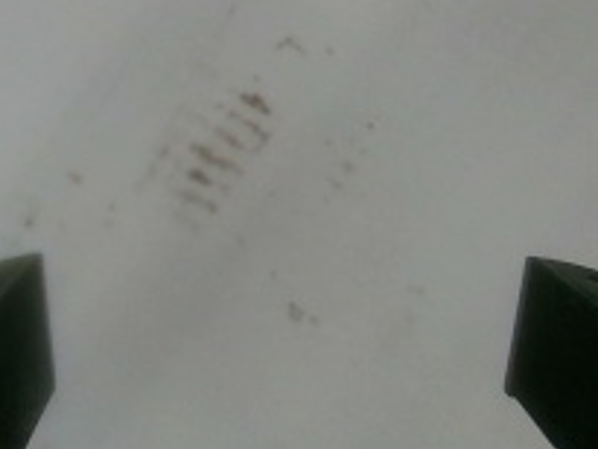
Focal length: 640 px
The estimated distance from the surface at (4, 444) to the surface at (307, 400) is 23.4cm.
The camera sees the surface at (16, 377) at a depth of 8.4cm.
The distance from the camera to the surface at (307, 400) is 30.2cm.
